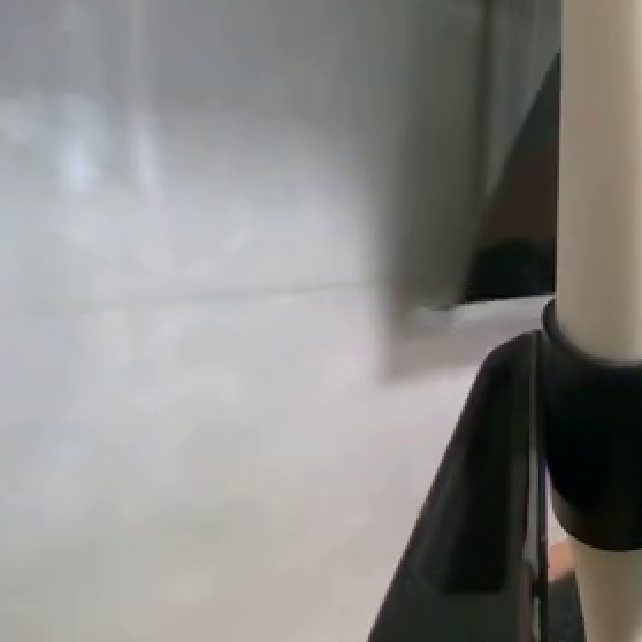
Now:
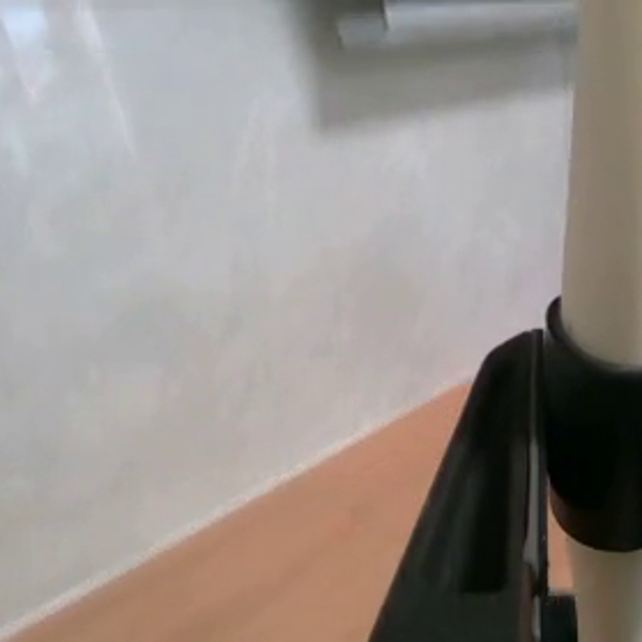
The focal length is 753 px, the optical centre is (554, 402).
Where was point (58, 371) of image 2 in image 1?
[142, 577]
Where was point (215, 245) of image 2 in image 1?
[285, 475]
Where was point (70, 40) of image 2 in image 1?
[216, 326]
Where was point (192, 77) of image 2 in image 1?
[296, 348]
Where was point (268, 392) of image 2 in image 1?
[300, 596]
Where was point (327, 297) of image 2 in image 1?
[364, 517]
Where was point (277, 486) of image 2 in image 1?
out of view
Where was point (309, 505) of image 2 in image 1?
out of view
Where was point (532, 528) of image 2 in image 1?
on the gripper
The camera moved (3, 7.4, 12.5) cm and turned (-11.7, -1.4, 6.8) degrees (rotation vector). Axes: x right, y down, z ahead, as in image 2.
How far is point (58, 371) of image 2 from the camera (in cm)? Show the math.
Same point in image 1: (142, 577)
Lens distortion: small
With the camera's turn undone = (142, 577) rotated by (11.7, 1.4, -6.8) degrees = (192, 463)
Shift in x = 192 - 58 = 134 px
Pixels from centre = 192 - 554 = -362 px
Depth = (focal length · move right - pixels from centre · move ahead) / shift = (753 · 3 - (-362) · 12.5) / 134 = (2259 - (-4525)) / 134 = 6784 / 134 = 50.6 cm
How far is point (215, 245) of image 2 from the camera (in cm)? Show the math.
Same point in image 1: (285, 475)
Lens distortion: small
With the camera's turn undone = (285, 475) rotated by (11.7, 1.4, -6.8) degrees = (308, 351)
Shift in y = 351 - 245 = 106 px
Pixels from centre = 351 - 402 = -51 px
Depth = (focal length · move down - pixels from centre · move ahead) / shift = (753 · 7.4 - (-51) · 12.5) / 106 = (5572.2 - (-637.5)) / 106 = 6209.7 / 106 = 58.6 cm
